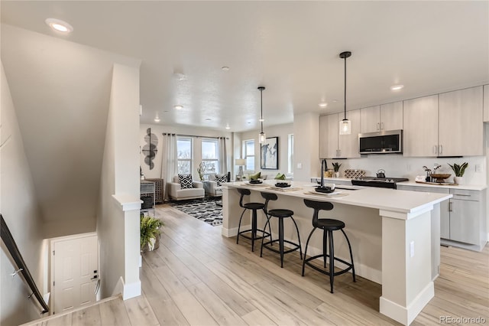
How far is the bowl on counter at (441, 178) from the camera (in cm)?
399.2
